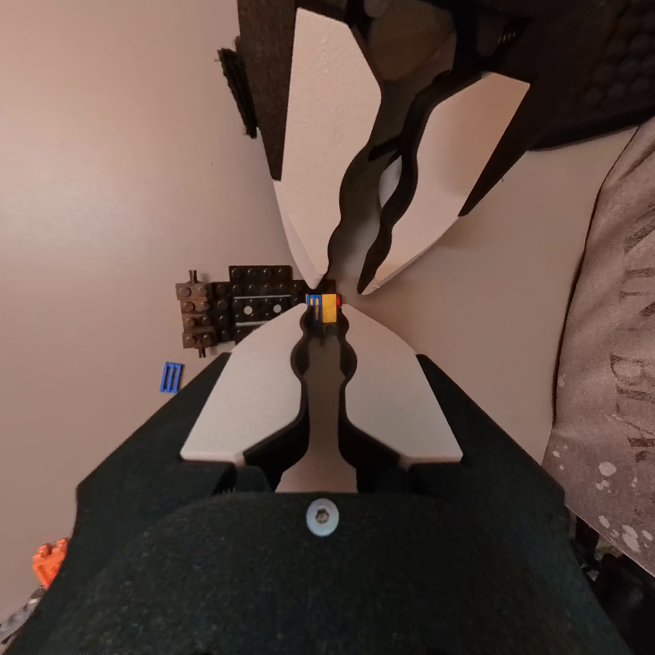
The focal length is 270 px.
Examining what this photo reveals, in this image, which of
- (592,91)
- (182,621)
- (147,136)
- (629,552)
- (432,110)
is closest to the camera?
(182,621)

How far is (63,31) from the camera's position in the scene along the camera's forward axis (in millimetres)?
109

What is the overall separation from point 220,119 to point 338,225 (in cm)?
8.4

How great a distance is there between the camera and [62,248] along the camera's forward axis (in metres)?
0.123

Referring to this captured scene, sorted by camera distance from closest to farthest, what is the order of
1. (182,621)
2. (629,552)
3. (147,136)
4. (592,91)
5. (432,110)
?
1. (182,621)
2. (432,110)
3. (147,136)
4. (592,91)
5. (629,552)

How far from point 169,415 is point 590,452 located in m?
0.307

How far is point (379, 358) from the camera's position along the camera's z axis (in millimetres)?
93

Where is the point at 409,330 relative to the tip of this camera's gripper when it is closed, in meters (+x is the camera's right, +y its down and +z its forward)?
(0.058, 0.011, 0.046)

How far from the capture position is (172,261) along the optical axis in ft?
0.450

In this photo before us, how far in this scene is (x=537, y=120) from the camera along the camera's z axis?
0.281 feet

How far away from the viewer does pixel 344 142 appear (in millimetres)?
87

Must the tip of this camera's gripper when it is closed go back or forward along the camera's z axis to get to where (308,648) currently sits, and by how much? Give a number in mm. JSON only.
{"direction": "back", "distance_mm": 107}

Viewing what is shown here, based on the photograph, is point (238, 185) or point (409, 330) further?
point (409, 330)

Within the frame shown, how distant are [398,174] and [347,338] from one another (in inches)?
3.45

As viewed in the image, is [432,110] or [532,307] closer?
[432,110]

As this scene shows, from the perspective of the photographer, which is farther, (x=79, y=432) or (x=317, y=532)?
(x=79, y=432)

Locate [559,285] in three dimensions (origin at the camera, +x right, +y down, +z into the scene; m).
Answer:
(0.189, -0.035, 0.225)

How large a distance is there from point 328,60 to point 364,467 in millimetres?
108

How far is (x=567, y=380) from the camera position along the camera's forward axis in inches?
9.03

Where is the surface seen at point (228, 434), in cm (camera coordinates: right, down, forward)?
(-2.4, 2.6, 6.7)

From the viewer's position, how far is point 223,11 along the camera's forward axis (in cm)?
12.3

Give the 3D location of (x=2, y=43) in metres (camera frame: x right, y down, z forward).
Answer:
(-0.123, -0.108, 0.104)

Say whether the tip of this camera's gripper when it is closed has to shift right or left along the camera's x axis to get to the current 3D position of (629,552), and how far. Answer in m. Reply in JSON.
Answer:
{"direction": "right", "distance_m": 0.211}

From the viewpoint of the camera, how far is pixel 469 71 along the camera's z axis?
0.081 m

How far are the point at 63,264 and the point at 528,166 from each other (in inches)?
11.02

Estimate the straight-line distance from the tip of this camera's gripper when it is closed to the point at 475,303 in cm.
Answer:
12.5

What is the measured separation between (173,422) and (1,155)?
13.7 centimetres
